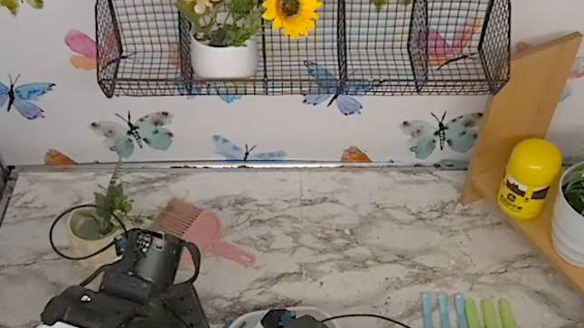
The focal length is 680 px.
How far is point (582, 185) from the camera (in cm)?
92.0
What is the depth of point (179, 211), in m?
1.164
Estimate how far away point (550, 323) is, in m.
1.035
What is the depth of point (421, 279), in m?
1.084
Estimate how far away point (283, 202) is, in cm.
119.1
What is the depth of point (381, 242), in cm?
113.4
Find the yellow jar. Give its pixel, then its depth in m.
(534, 163), 0.995 m
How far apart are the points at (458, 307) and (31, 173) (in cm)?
79.1
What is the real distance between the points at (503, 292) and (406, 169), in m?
0.310
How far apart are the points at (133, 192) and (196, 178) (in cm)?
11.6
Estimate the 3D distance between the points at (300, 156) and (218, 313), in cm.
37.7
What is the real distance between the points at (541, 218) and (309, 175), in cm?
40.5
